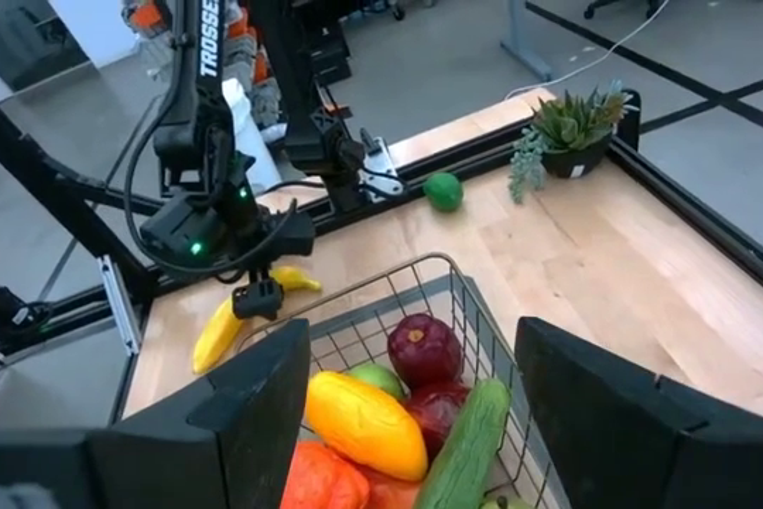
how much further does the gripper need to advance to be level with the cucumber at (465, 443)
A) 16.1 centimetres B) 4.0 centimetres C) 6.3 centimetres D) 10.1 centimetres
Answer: A
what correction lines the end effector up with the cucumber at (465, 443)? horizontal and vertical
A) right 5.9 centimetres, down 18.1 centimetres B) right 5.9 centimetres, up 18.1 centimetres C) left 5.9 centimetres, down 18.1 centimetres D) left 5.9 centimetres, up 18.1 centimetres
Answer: A
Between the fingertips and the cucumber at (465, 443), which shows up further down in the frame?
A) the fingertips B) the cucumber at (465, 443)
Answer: B
